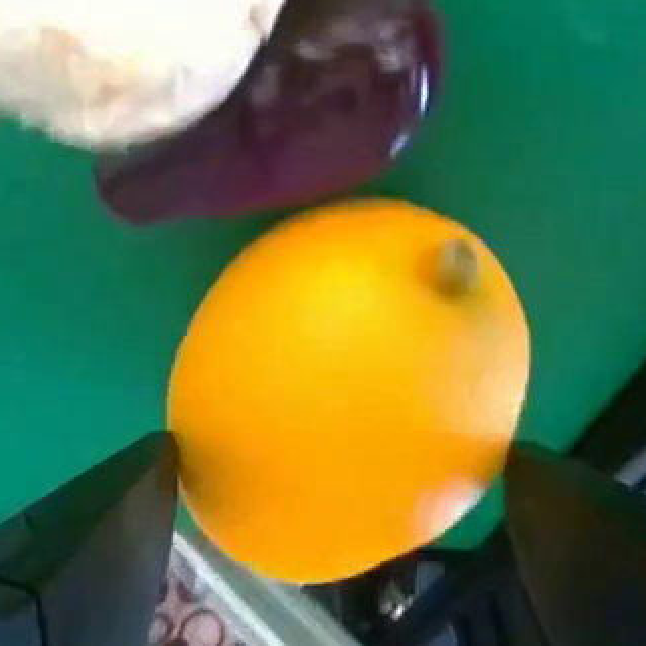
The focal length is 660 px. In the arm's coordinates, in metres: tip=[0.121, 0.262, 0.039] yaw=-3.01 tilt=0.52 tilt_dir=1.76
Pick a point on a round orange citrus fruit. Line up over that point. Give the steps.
Round orange citrus fruit: pixel (349, 387)
Going straight down, the gripper lands at: (350, 457)
Gap right in the image: about -0.001 m
Gap up in the image: about 0.020 m
Image right, in the arm's axes = (cos(yaw), sin(yaw)) = (cos(-3.01), sin(-3.01)) = (-0.991, -0.131)
Image up, in the arm's axes = (-sin(yaw), cos(yaw)) = (0.131, -0.991)
Move = gap right * image right + gap up * image up = -0.001 * (-0.991, -0.131) + 0.020 * (0.131, -0.991) = (0.004, -0.020) m
New position = tip + move = (0.121, 0.262) + (0.004, -0.020) = (0.125, 0.242) m
Distance to move = sqrt(0.004^2 + (-0.020)^2) = 0.02040 m
Lined up before moving (within 0.02 m)? 0.02040 >= 0.02, so no
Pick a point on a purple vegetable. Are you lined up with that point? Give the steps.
Purple vegetable: pixel (274, 123)
Going straight down, the gripper lands at: (350, 457)
Gap right in the image: about -0.011 m
Gap up in the image: about 0.051 m
Image right, in the arm's axes = (cos(yaw), sin(yaw)) = (cos(-3.01), sin(-3.01)) = (-0.991, -0.131)
Image up, in the arm's axes = (-sin(yaw), cos(yaw)) = (0.131, -0.991)
Move = gap right * image right + gap up * image up = -0.011 * (-0.991, -0.131) + 0.051 * (0.131, -0.991) = (0.018, -0.049) m
New position = tip + move = (0.121, 0.262) + (0.018, -0.049) = (0.139, 0.213) m
Distance to move = sqrt(0.018^2 + (-0.049)^2) = 0.052 m
Lined up (within 0.02 m)? 0.052 >= 0.02, so no
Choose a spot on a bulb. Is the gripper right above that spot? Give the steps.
Bulb: pixel (93, 53)
Going straight down, the gripper lands at: (350, 457)
Gap right in the image: about -0.029 m
Gap up in the image: about 0.065 m
Image right, in the arm's axes = (cos(yaw), sin(yaw)) = (cos(-3.01), sin(-3.01)) = (-0.991, -0.131)
Image up, in the arm's axes = (-sin(yaw), cos(yaw)) = (0.131, -0.991)
Move = gap right * image right + gap up * image up = -0.029 * (-0.991, -0.131) + 0.065 * (0.131, -0.991) = (0.037, -0.061) m
New position = tip + move = (0.121, 0.262) + (0.037, -0.061) = (0.158, 0.201) m
Distance to move = sqrt(0.037^2 + (-0.061)^2) = 0.071 m
Lined up (within 0.02 m)? 0.071 >= 0.02, so no
